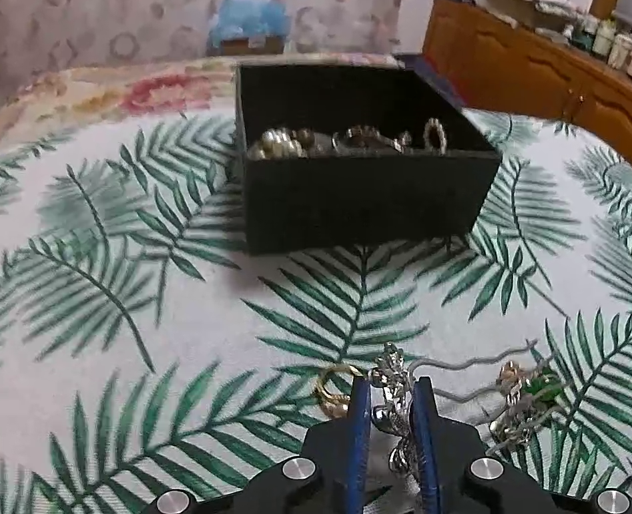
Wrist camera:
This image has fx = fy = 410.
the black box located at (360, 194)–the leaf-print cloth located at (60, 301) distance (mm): 157
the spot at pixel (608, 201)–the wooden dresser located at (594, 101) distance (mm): 1215
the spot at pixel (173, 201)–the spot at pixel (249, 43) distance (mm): 1736
